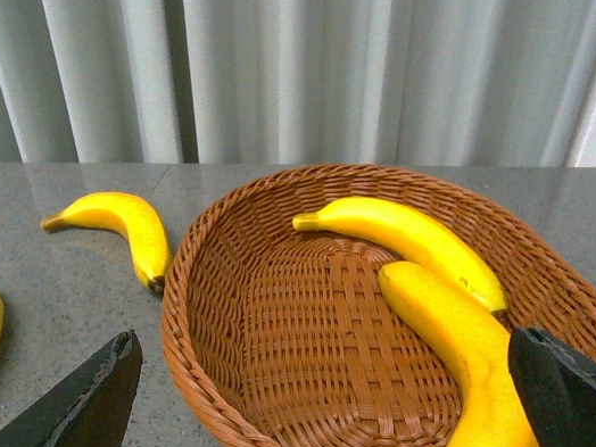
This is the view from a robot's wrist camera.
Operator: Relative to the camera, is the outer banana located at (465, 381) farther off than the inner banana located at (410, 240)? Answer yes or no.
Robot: no
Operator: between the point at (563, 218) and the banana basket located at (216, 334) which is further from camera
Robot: It would be the point at (563, 218).
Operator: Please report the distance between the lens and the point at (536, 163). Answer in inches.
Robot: I'd estimate 26.0 in.
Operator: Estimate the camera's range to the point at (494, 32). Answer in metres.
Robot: Roughly 0.584 m.
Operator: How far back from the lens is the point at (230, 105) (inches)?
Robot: It's about 24.9 in away.
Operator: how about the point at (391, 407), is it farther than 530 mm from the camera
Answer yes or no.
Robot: no
